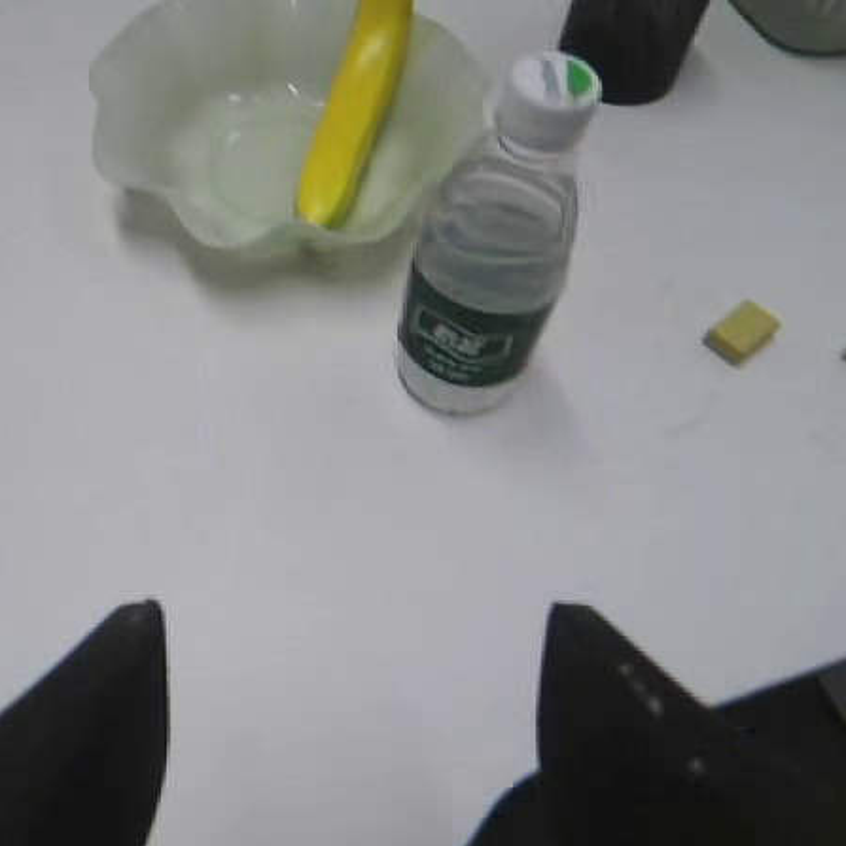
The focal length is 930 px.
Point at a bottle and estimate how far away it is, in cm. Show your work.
Pixel: (493, 246)
Edge pixels: (427, 216), (571, 248)
Apparent size = √((571 - 427)² + (248 - 216)²) = 148 px
True size ≈ 5.6 cm
Distance from the camera = focal length × true size / apparent size = 930 × 5.6 / 148 = 35.2 cm
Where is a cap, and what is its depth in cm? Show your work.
Pixel: (551, 89)
Edge pixels: (506, 80), (587, 121)
Apparent size = √((587 - 506)² + (121 - 80)²) = 91 px
True size ≈ 3.0 cm
Distance from the camera = focal length × true size / apparent size = 930 × 3.0 / 91 = 30.7 cm
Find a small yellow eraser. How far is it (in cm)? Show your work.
Pixel: (750, 326)
Edge pixels: (719, 355), (763, 311)
Apparent size = √((763 - 719)² + (355 - 311)²) = 62 px
True size ≈ 3.3 cm
Distance from the camera = focal length × true size / apparent size = 930 × 3.3 / 62 = 49.5 cm
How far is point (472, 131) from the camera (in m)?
0.483
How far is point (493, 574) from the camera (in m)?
0.392
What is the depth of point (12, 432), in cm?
41.8
